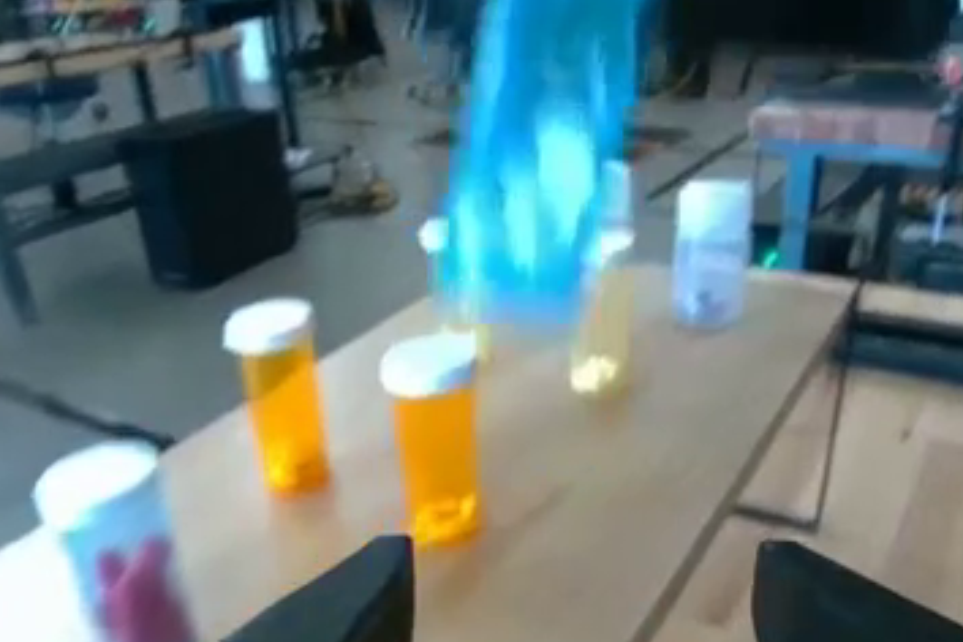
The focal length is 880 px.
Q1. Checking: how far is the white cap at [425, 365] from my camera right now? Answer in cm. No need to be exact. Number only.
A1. 25

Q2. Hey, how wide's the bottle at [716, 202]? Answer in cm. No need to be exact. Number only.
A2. 3

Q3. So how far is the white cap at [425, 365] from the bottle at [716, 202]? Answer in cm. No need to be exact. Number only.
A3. 22

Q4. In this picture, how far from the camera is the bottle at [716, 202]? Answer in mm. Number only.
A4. 411

